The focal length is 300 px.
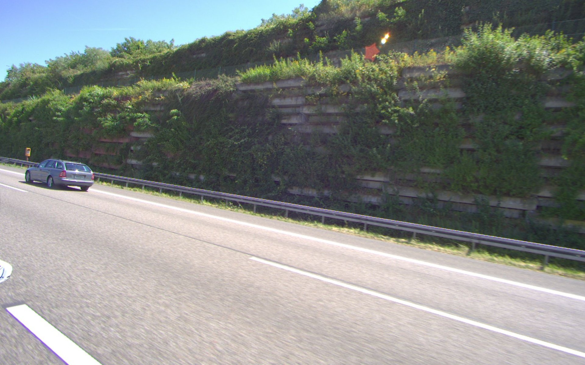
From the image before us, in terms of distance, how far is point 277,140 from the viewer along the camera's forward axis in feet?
62.4

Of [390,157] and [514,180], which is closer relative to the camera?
[514,180]

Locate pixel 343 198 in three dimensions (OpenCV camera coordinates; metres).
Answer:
(2.70, 0.39, 16.35)

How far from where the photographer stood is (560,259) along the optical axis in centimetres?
1066

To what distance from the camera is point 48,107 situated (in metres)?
37.9

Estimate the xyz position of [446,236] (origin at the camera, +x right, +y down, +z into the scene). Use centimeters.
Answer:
(551, 161, 1085)

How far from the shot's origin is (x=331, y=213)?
1317cm

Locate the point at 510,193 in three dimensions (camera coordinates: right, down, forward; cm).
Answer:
(931, 11, 1294)

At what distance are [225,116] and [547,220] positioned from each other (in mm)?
19134

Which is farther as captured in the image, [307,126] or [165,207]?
[307,126]

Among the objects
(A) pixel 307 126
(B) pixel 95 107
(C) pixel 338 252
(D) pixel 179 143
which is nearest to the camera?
(C) pixel 338 252

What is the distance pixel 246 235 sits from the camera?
8.88 meters

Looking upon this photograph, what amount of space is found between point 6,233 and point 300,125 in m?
15.2

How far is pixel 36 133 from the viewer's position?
125 feet

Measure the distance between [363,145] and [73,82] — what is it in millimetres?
52712

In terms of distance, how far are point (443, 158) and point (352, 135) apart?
15.5ft

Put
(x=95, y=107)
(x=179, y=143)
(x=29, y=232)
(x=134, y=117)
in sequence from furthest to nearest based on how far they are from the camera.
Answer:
1. (x=95, y=107)
2. (x=134, y=117)
3. (x=179, y=143)
4. (x=29, y=232)

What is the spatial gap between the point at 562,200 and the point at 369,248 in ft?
28.1

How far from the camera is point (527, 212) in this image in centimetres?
1255

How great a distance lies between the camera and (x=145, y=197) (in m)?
17.3

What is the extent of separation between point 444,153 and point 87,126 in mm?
34674

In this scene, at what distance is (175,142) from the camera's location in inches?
941

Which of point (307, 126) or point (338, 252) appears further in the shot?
point (307, 126)
